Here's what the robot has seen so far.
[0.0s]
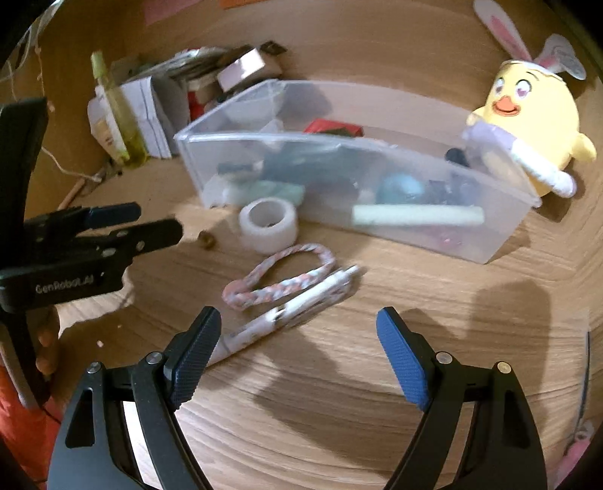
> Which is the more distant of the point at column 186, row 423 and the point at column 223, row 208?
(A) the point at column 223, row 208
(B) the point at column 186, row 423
(A)
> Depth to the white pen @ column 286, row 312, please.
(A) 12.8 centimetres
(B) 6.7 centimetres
(A)
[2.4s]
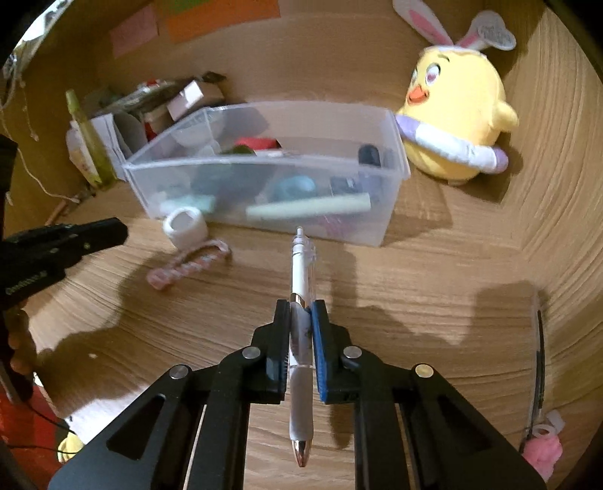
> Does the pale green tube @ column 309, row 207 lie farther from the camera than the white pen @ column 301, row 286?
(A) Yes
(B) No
(A)
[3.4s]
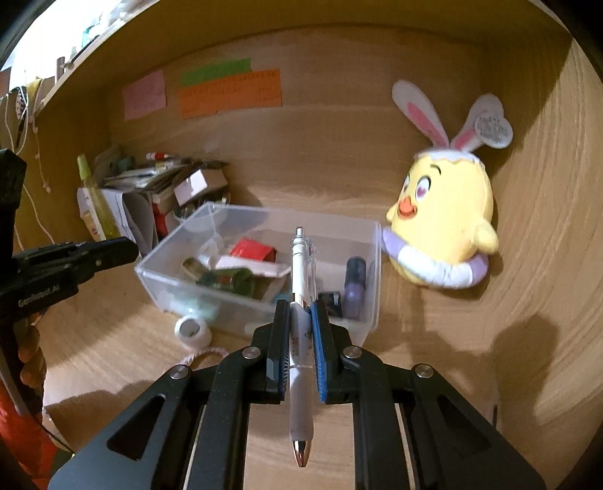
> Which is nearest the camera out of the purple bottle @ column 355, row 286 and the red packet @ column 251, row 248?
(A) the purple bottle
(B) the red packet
(A)
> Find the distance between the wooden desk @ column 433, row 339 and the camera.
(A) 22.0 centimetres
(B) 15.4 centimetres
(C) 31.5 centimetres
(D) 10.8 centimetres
(A)
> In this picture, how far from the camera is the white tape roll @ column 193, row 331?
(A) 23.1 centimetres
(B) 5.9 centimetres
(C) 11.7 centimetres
(A)
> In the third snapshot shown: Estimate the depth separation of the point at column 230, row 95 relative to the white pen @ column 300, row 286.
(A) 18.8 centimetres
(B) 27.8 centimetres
(A)
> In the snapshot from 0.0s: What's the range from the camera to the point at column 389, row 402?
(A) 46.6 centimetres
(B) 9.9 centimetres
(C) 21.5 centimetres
(B)
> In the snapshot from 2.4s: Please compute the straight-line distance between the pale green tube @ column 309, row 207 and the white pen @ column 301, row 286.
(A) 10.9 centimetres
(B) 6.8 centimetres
(B)
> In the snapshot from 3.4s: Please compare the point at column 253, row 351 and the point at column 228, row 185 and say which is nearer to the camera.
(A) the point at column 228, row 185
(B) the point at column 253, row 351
(B)
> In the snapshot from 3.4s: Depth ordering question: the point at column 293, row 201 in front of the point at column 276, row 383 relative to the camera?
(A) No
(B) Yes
(A)
